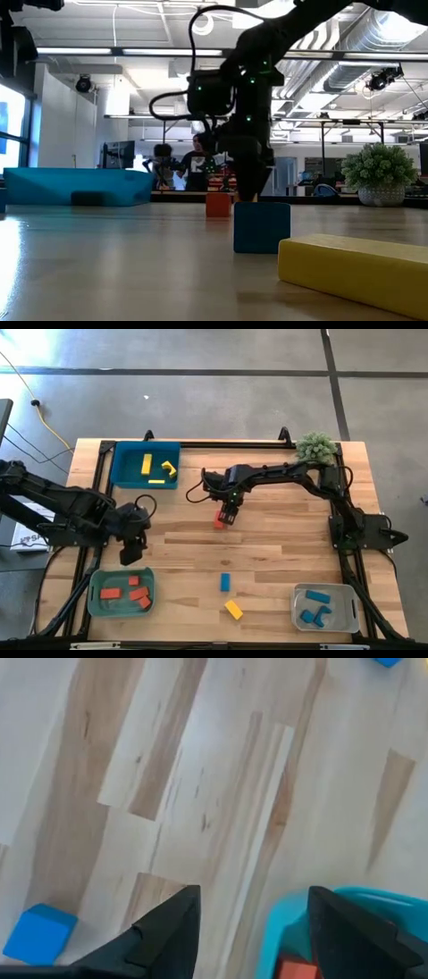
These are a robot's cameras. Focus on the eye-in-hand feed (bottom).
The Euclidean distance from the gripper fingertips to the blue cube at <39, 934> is 17cm.
